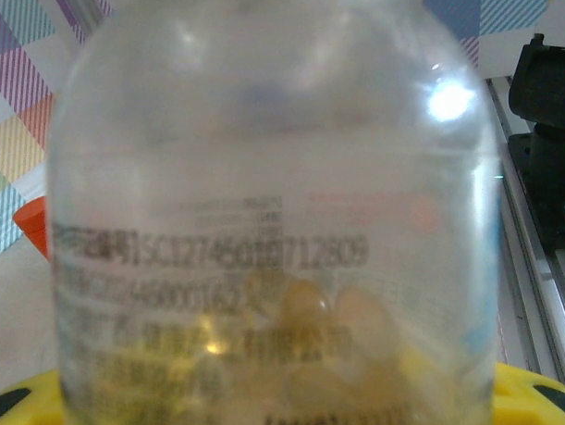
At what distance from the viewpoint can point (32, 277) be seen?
510 millimetres

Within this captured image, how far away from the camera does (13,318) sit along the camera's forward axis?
1.470ft

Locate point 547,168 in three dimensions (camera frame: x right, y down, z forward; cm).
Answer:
(26.8, -4.4, 36.7)

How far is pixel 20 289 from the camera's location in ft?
1.625

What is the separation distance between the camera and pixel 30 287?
493 millimetres

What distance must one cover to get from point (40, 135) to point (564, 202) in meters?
0.803

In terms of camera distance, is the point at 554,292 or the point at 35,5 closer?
the point at 554,292

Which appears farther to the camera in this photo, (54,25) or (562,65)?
(54,25)

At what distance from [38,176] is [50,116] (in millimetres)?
121

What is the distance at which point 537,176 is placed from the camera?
383mm

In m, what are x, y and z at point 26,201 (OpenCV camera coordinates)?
(-0.456, -0.020, 0.634)

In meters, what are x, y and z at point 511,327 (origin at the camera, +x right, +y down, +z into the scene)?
(0.183, 0.092, 0.290)

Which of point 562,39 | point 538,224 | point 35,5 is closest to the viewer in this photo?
point 562,39

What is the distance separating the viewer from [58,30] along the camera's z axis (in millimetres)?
706

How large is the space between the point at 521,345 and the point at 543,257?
9.8cm

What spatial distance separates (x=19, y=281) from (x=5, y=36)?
42.8 centimetres

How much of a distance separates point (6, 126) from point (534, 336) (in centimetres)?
78.2

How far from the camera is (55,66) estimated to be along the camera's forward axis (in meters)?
0.697

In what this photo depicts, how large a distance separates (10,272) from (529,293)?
0.660 meters

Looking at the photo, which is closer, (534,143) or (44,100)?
(534,143)

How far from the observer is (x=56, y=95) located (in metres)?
0.697

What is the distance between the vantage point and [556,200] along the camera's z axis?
367 millimetres

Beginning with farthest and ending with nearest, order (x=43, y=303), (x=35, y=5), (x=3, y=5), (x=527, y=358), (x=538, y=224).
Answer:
(x=35, y=5) → (x=3, y=5) → (x=43, y=303) → (x=538, y=224) → (x=527, y=358)
